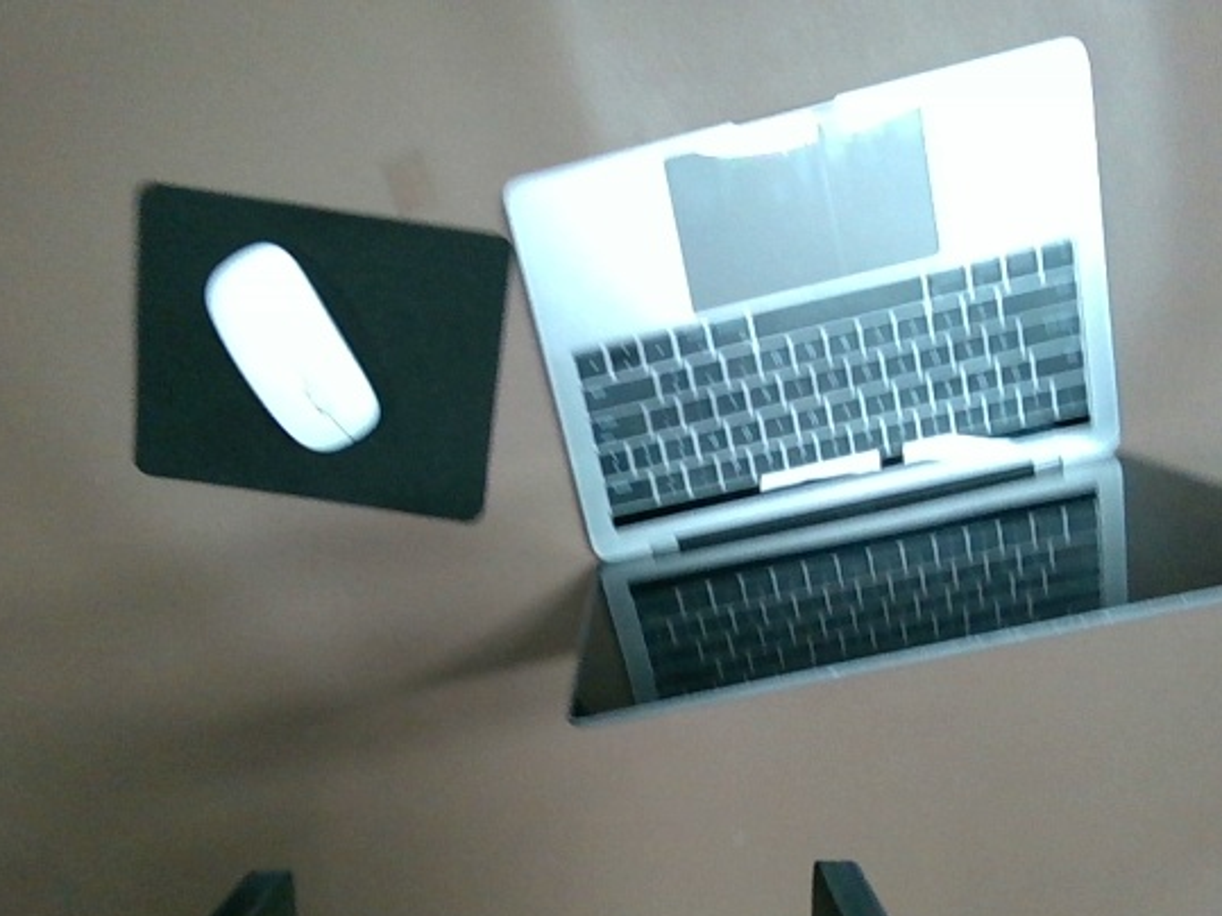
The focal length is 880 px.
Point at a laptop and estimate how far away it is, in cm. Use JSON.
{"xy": [817, 316], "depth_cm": 47.3}
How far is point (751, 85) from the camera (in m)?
0.450
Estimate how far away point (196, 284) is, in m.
0.481
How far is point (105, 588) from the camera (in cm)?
52.9
